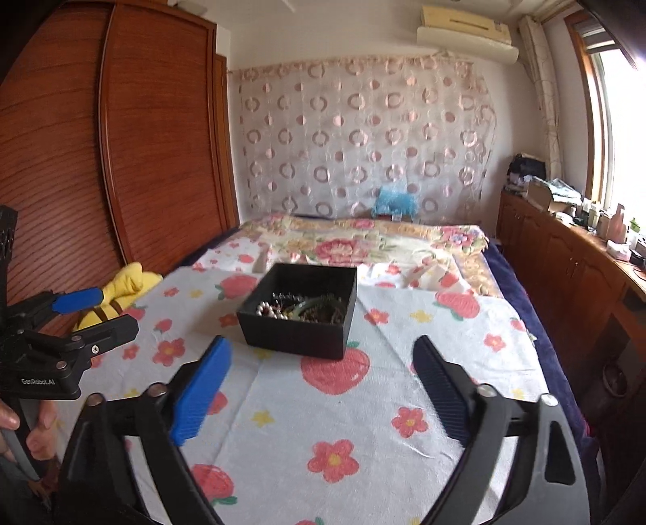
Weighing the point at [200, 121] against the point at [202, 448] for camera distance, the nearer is the point at [202, 448].
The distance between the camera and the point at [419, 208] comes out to 195.4 cm.
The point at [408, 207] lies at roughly 190.4 cm from the camera.
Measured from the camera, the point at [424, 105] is 152.8 cm away.
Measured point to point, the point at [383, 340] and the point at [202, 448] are 24.4 cm apart.
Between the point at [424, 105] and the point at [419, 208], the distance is 88.7 cm.
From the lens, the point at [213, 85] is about 101.5 cm away.
